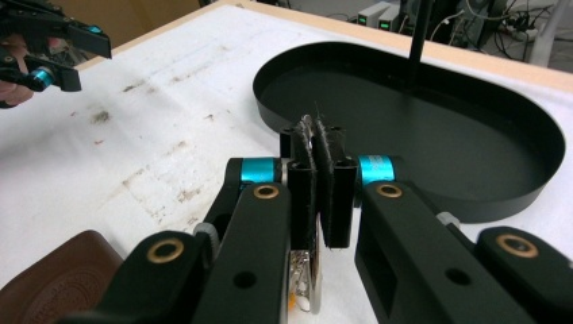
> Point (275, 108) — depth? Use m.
0.342 m
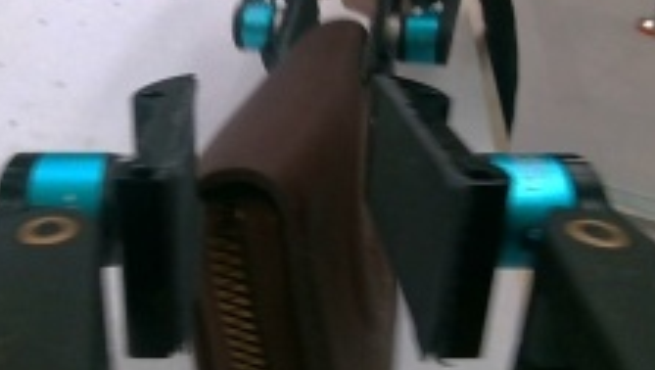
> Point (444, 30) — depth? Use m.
0.192 m
